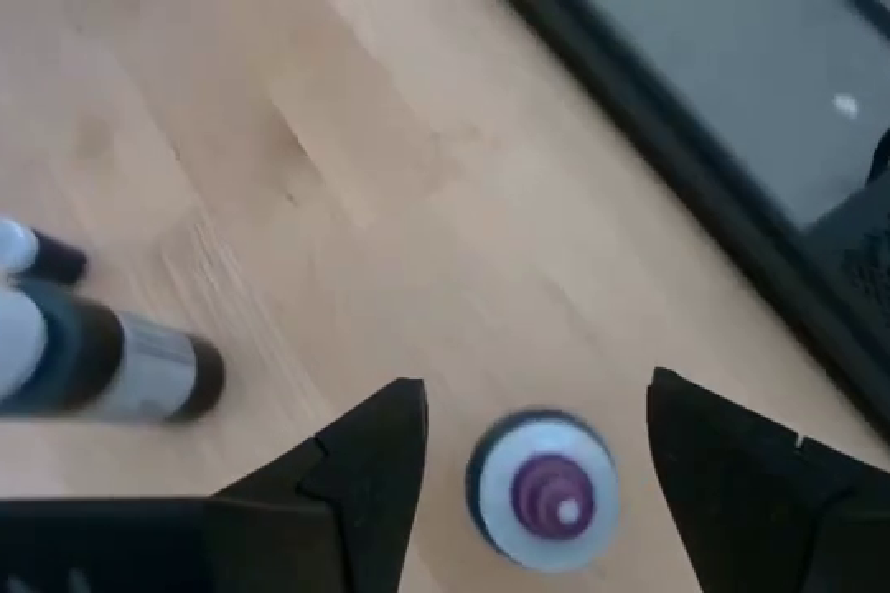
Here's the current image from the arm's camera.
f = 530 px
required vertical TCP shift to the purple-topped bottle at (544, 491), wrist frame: Down: 0.008 m.
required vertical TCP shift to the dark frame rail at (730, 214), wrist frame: Up: 0.015 m.
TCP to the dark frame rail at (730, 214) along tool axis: 0.103 m.
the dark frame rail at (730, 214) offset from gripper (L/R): Right: 0.082 m.
